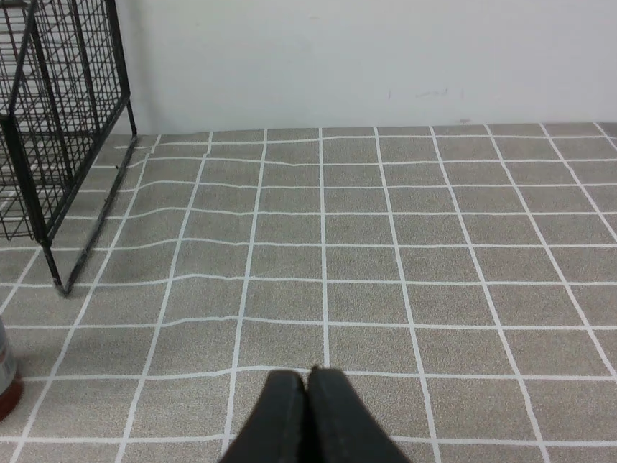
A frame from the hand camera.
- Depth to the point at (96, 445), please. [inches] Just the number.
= 11.7
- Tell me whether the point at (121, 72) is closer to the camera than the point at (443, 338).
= no
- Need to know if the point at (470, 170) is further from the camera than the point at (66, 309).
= yes
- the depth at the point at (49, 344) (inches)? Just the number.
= 13.8
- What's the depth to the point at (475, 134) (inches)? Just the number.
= 22.4
